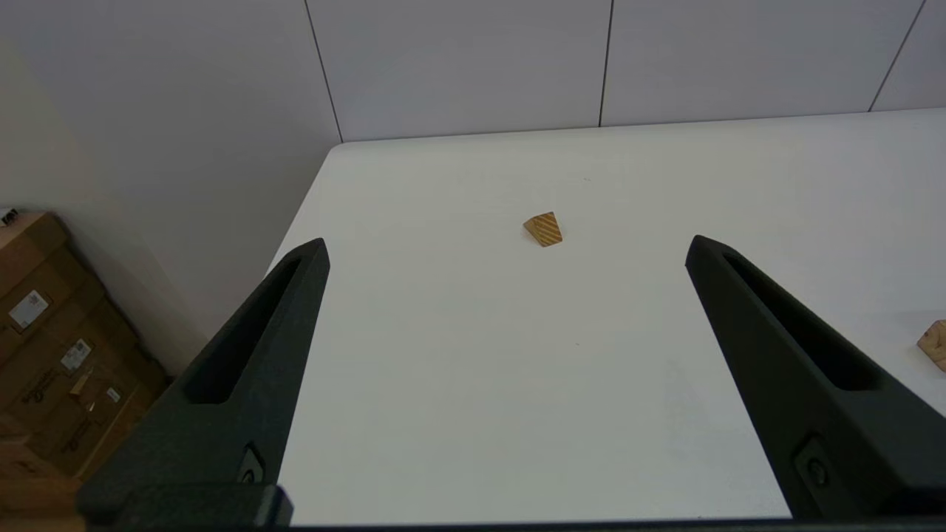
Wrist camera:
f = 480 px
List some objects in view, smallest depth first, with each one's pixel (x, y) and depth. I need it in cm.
small wooden block: [544, 227], 52.7 cm
brown cardboard box: [24, 244], 86.1 cm
brown cardboard box: [24, 308], 86.8 cm
brown cardboard box: [42, 372], 91.0 cm
brown cardboard box: [60, 326], 94.2 cm
brown cardboard box: [76, 427], 98.7 cm
brown cardboard box: [139, 403], 116.6 cm

